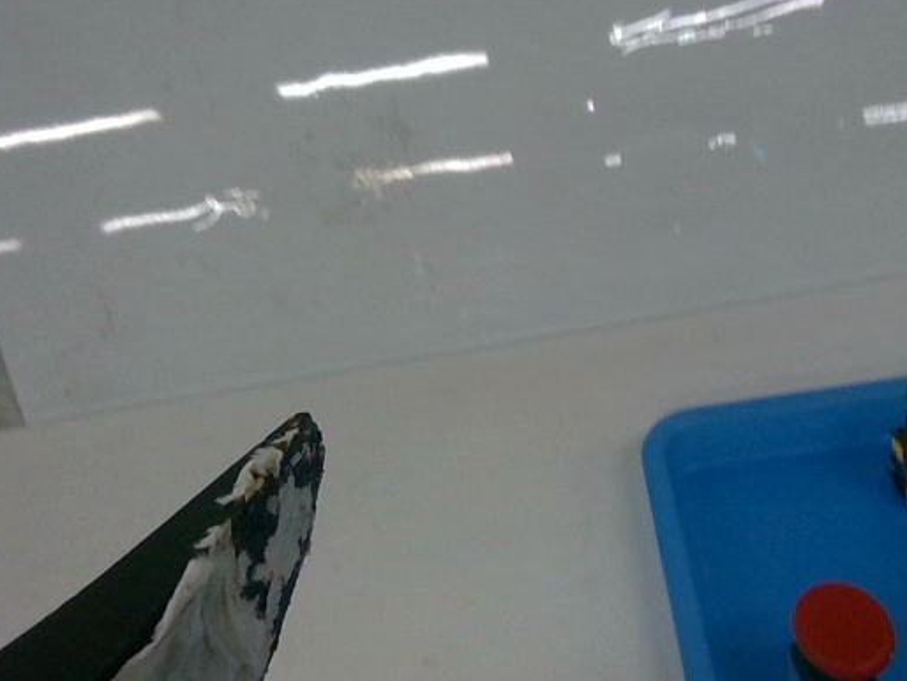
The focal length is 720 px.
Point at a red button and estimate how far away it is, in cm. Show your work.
Position in the image: (842, 628)
Edge pixels: (794, 631), (893, 631)
Span in pixels = 893 - 794 = 99 px
True span ~ 3.8 cm
Distance = focal length * true span / span in pixels = 720 * 3.8 / 99 = 27.6 cm
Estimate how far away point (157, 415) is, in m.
0.566
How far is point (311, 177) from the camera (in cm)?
55.2
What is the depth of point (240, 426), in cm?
54.2
